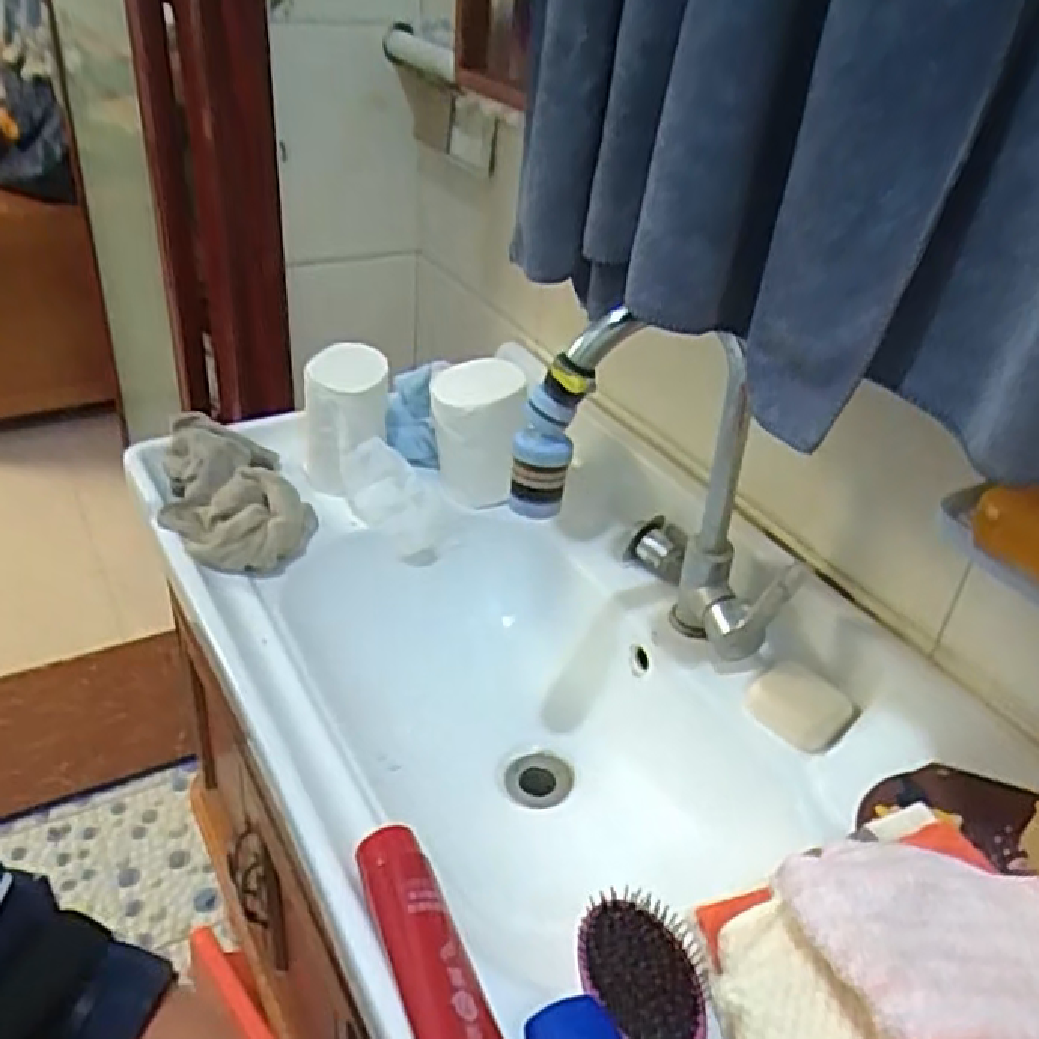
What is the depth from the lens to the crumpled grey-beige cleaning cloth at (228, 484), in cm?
96.1
